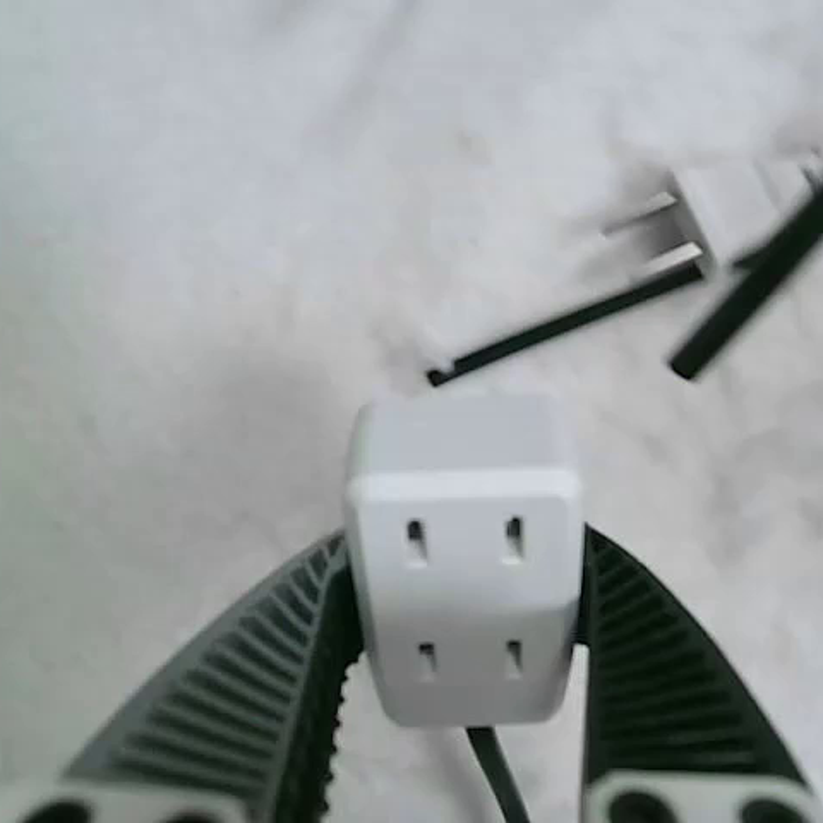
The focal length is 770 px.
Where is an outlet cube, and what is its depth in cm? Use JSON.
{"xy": [463, 516], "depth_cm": 10.0}
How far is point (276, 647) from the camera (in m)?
0.10
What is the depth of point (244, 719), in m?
0.09
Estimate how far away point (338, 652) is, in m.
0.10
